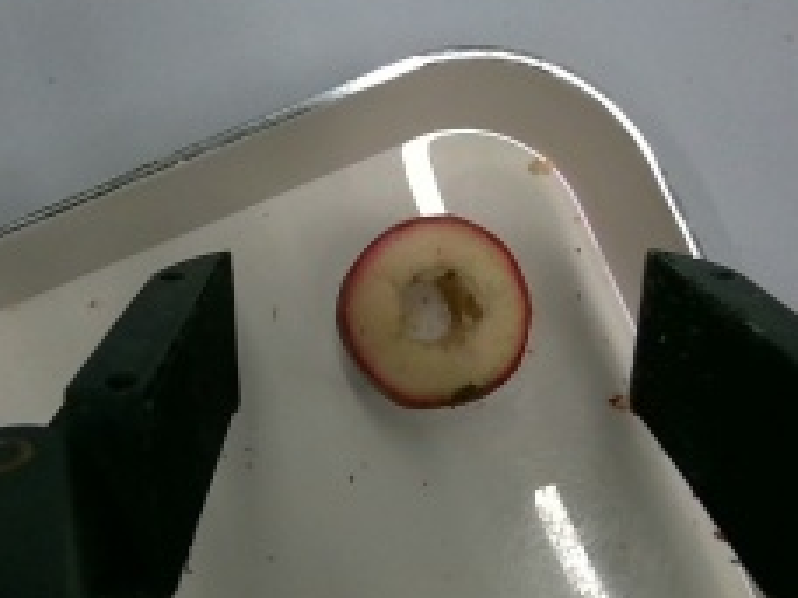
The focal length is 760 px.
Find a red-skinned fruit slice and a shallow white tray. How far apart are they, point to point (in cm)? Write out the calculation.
Red-skinned fruit slice: at (435, 295), depth ≈ 11.4 cm
Shallow white tray: at (481, 536), depth ≈ 12.6 cm
Offset in the image plane ≈ 4.2 cm
Depth offset = 12.6 - 11.4 = 1.2 cm
Straight-line distance = sqrt(offset in the image plane^2 + depth offset^2) = sqrt(4.2^2 + 1.2^2) = 4.4 cm
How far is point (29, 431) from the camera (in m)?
0.066
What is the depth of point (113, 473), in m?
0.066
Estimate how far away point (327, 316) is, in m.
0.129
